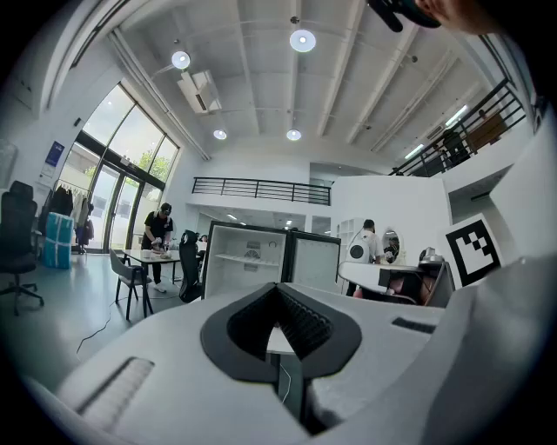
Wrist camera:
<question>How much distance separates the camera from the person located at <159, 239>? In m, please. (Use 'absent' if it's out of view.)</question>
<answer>About 1.69 meters</answer>
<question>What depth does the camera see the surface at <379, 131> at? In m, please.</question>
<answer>About 3.95 meters</answer>
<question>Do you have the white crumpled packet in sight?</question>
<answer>No</answer>
